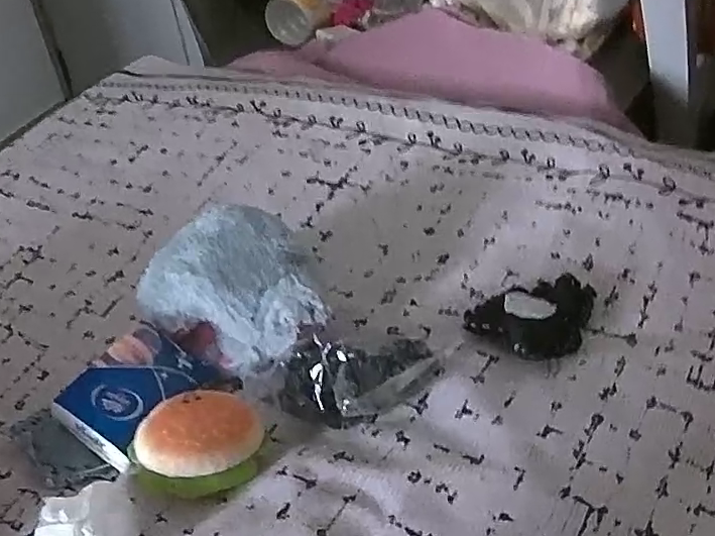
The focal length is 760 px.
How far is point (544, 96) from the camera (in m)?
0.556
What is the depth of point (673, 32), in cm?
53.9
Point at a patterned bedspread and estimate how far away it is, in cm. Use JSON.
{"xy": [577, 418], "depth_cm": 32.7}
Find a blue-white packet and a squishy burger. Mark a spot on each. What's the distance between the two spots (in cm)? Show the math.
Blue-white packet: at (124, 403), depth ~ 36.7 cm
Squishy burger: at (197, 443), depth ~ 33.5 cm
Offset across the image ~ 4.4 cm
Depth offset = 36.7 - 33.5 = 3.2 cm
Total distance = sqrt(offset across the image**2 + depth offset**2) = sqrt(4.4**2 + 3.2**2) = 5.4 cm
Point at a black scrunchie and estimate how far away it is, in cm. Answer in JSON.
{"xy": [529, 314], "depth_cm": 36.2}
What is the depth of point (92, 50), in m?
1.560
